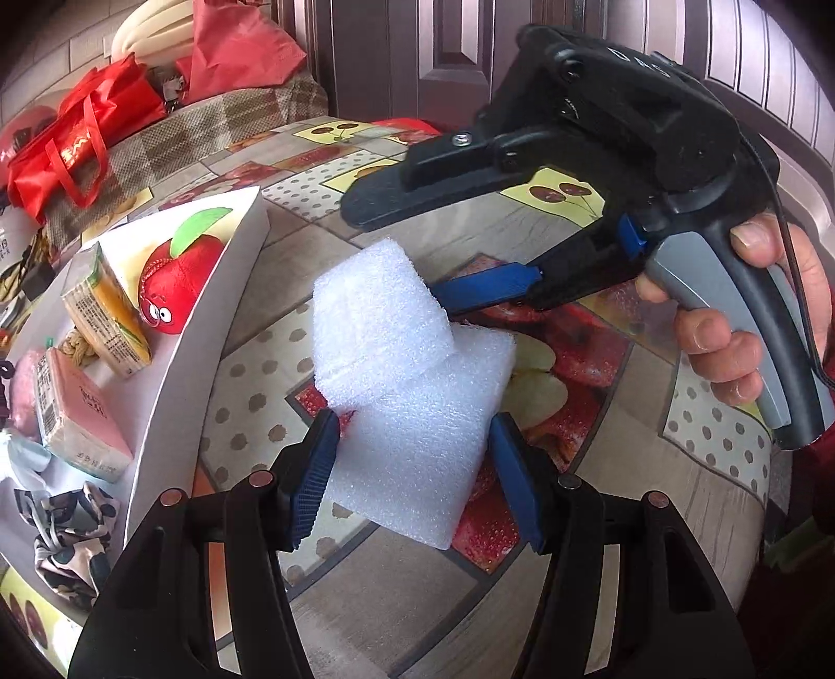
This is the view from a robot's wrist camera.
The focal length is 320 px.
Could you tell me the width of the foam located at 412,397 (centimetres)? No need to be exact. 4cm
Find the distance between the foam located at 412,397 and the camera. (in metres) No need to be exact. 0.11m
